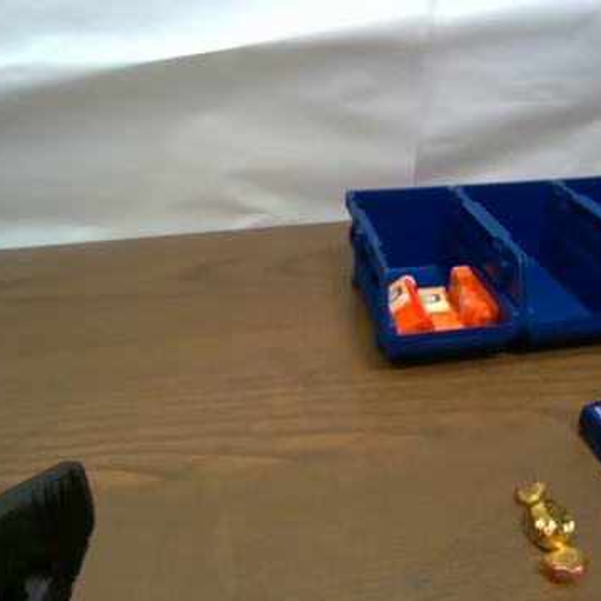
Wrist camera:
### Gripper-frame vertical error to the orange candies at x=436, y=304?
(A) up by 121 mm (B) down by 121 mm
B

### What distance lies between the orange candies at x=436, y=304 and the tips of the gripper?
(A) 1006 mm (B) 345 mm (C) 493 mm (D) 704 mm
B

